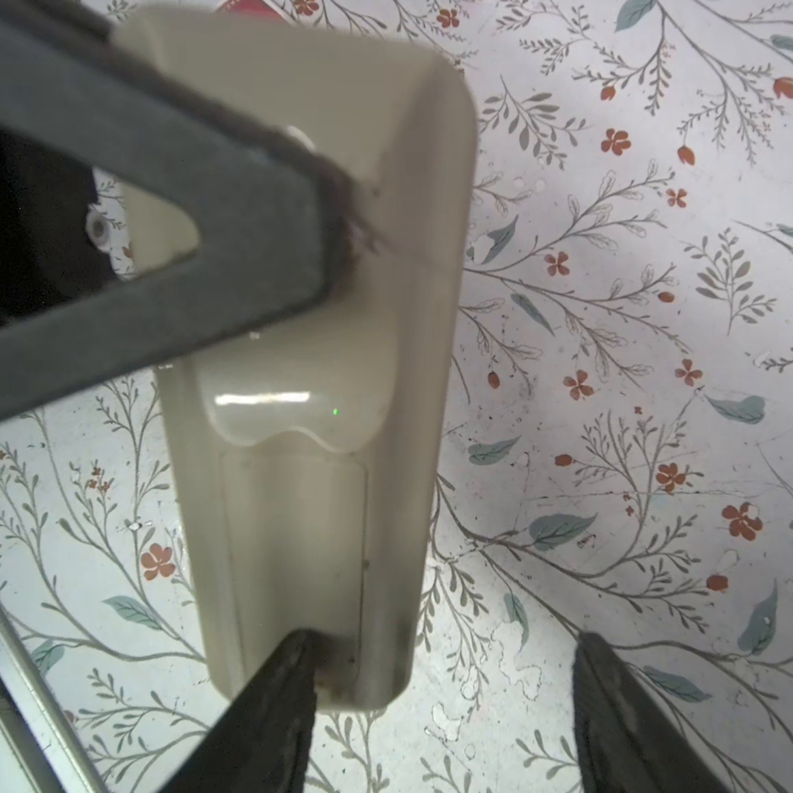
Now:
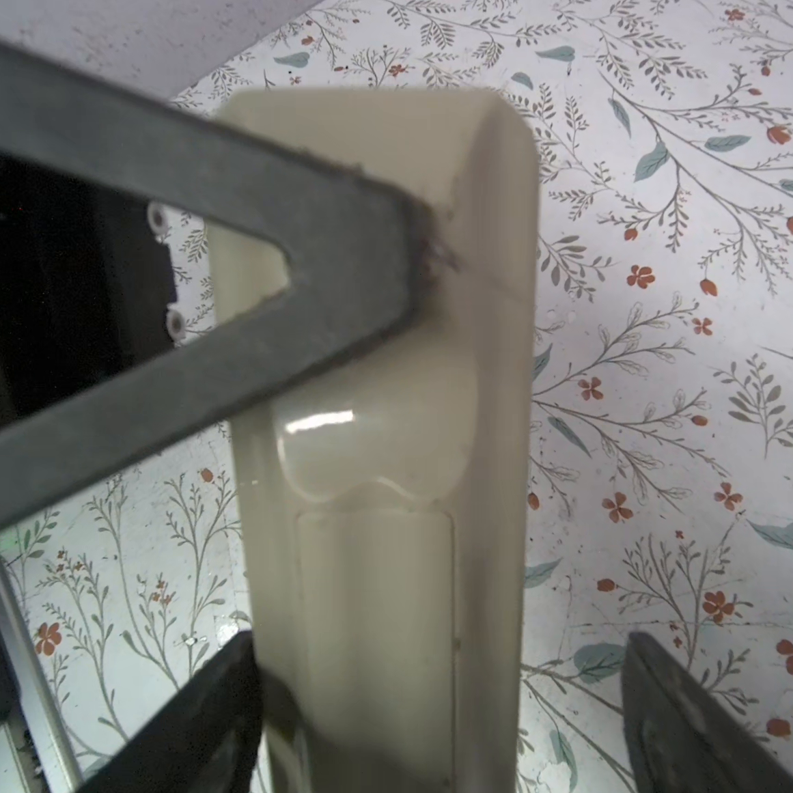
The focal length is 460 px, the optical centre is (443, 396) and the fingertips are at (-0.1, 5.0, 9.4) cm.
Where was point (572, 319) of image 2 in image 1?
[540, 187]
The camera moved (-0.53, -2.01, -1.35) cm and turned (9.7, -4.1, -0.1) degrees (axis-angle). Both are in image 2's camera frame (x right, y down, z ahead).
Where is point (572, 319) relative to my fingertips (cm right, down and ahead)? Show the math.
Same point in image 1: (540, 187)
Lens distortion: small, but non-square pixels can throw off triangulation
Depth ≈ 27.7 cm
Right of the camera ≈ 7.7 cm
Down from the camera ≈ -4.4 cm
From the fingertips = (right, down, depth) - fingertips = (7.7, -4.4, 27.7) - (-0.1, 5.0, 9.4) = (7.8, -9.4, 18.3) cm
Between the fingers? no
